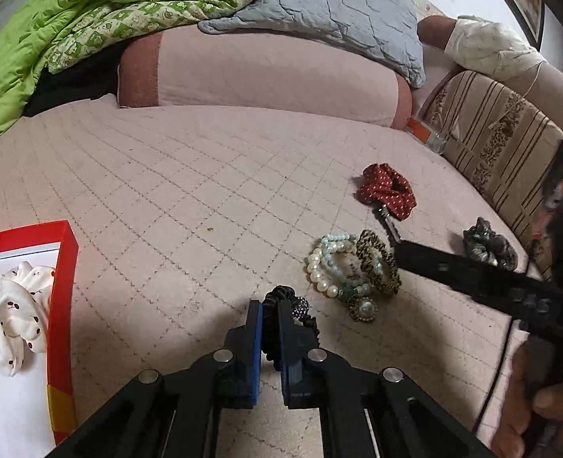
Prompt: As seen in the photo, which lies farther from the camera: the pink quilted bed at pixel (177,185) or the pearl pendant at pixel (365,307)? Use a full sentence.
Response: When the pink quilted bed at pixel (177,185) and the pearl pendant at pixel (365,307) are compared by camera distance, the farther is the pink quilted bed.

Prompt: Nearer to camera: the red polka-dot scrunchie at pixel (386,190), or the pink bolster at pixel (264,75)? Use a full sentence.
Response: Between the red polka-dot scrunchie at pixel (386,190) and the pink bolster at pixel (264,75), the one closer to the camera is the red polka-dot scrunchie.

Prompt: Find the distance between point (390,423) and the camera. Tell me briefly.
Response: From the lens, point (390,423) is about 4.7 cm away.

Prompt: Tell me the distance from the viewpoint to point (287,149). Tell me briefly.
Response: The camera is separated from point (287,149) by 33.8 cm.

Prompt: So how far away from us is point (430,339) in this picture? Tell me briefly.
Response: Looking through the camera, point (430,339) is about 16.9 cm away.

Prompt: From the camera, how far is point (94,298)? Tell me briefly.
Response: The image puts point (94,298) at a depth of 12.8 cm.

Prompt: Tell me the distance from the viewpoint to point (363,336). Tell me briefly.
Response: Point (363,336) appears at a camera distance of 16.2 cm.

